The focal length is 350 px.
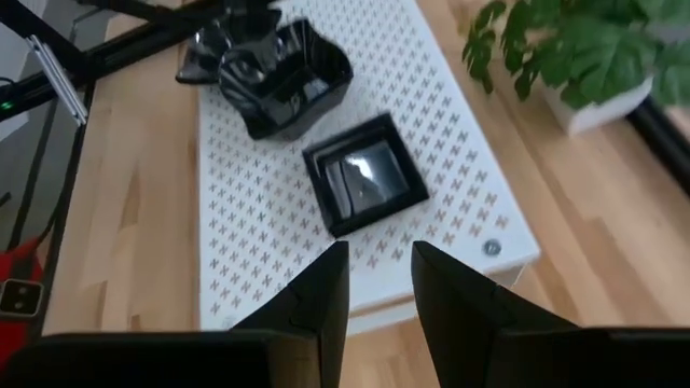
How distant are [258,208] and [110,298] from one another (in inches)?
12.46

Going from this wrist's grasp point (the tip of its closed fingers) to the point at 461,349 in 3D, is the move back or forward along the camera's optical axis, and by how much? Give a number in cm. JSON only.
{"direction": "back", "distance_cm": 4.0}

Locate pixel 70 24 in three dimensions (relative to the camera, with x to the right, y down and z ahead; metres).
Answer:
(-2.237, -1.353, 2.749)

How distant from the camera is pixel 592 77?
0.820 feet

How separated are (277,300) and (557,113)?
0.38m

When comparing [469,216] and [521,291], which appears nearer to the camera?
[469,216]

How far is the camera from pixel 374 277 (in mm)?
211

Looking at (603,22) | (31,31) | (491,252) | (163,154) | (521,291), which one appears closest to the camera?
(491,252)

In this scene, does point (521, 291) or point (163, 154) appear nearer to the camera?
point (521, 291)

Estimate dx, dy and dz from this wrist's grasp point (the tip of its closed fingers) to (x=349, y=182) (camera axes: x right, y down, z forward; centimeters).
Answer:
(-1.2, -2.6, 11.4)

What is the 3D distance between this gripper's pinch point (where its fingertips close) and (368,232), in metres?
0.12

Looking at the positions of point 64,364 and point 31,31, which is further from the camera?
point 31,31

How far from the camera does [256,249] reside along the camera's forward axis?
24.3cm

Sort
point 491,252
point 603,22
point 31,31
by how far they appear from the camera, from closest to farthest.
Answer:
point 491,252
point 603,22
point 31,31

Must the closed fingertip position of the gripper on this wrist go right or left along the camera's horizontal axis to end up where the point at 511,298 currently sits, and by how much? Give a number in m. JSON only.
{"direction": "right", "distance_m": 0.021}

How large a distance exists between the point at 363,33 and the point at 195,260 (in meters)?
0.32

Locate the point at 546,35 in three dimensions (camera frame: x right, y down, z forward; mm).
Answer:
(166, -136, 295)

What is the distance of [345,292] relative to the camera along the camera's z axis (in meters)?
0.09

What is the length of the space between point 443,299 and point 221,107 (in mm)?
296

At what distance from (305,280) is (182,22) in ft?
2.26

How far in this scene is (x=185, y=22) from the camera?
0.61 meters

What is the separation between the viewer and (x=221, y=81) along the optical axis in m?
0.27

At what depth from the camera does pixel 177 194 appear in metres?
0.47

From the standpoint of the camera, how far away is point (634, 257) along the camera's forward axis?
29.2cm

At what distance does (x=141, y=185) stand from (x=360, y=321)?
380mm

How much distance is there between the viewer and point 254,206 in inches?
10.21

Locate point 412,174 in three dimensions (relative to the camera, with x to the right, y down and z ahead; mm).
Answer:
(35, -12, 204)
